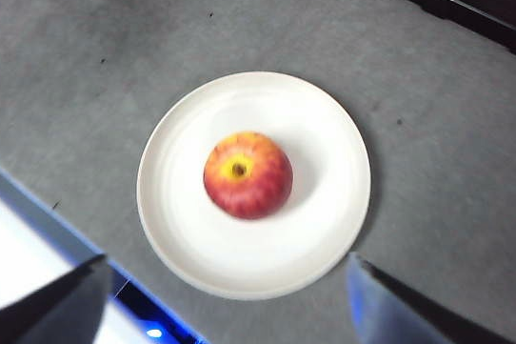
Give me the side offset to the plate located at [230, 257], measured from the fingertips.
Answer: left 5 mm
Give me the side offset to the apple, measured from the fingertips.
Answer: right 8 mm
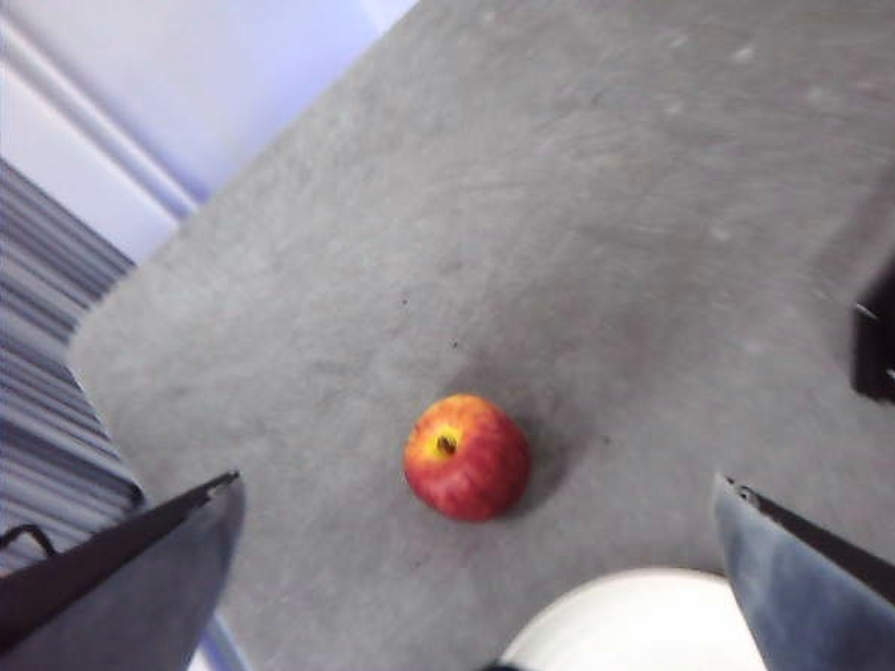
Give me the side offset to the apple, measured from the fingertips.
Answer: left 14 mm
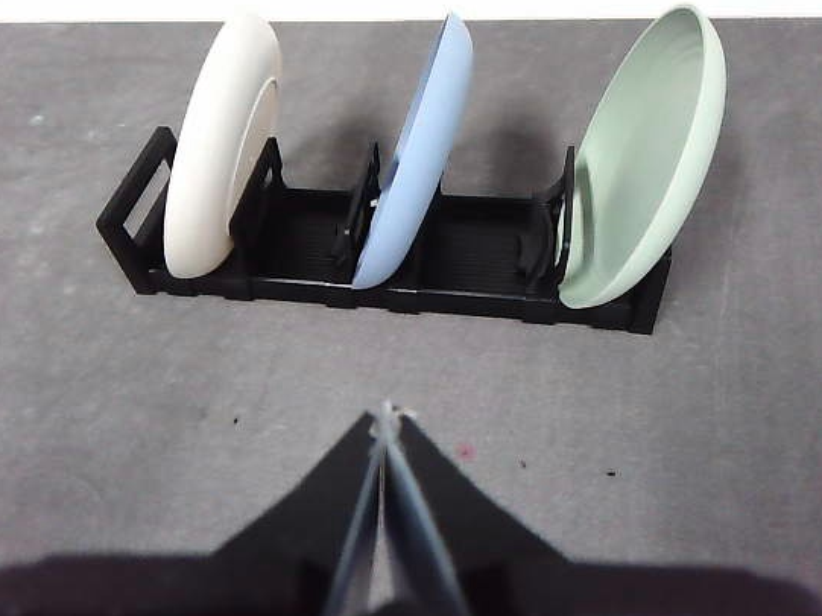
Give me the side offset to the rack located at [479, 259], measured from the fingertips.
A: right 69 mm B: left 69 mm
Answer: A
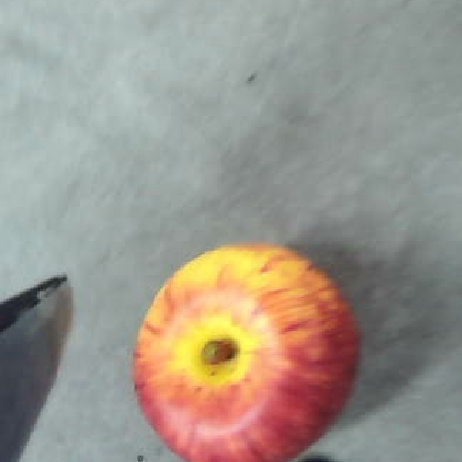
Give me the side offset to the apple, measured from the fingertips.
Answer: left 18 mm
